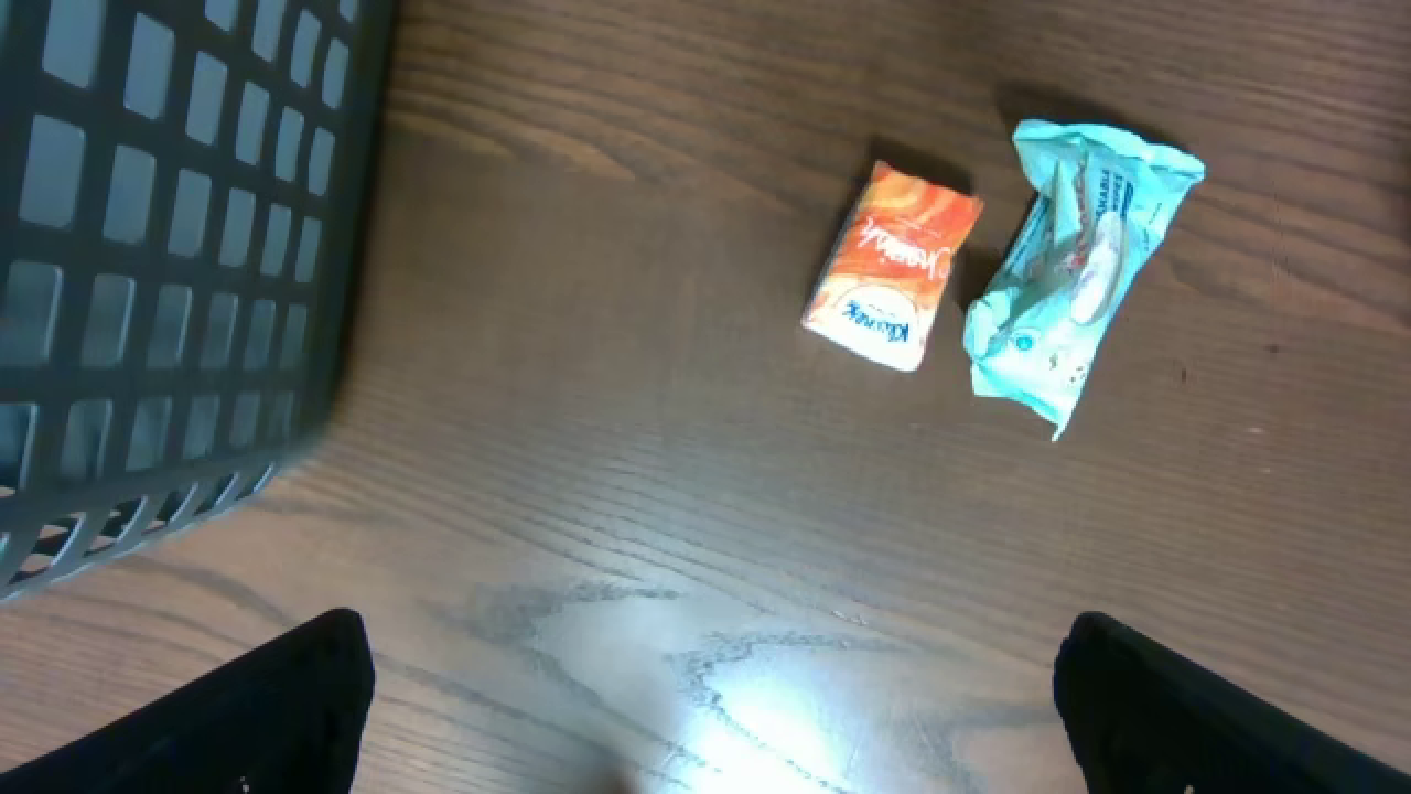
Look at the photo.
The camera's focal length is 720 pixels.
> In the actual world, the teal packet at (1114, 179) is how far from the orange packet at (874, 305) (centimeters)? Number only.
10
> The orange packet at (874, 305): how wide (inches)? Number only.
2
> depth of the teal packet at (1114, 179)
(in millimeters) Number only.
269
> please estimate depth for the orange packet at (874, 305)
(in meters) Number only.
0.29
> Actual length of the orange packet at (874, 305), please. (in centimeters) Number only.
7
